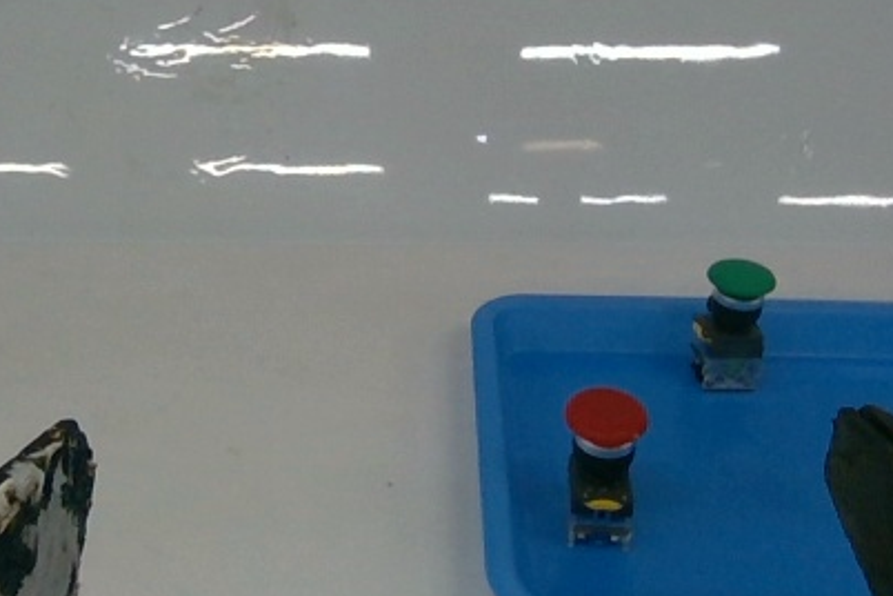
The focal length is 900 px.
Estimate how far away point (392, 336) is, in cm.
60.8
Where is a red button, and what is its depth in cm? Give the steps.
Location: (605, 421)
Opposite edges: (574, 395), (638, 438)
Apparent span = sqrt((638 - 574)^2 + (438 - 395)^2) = 77 px
Actual span ≈ 3.6 cm
Distance from the camera = focal length * actual span / apparent span = 900 * 3.6 / 77 = 42.1 cm
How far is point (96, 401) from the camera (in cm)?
55.4
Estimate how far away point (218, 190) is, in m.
0.738
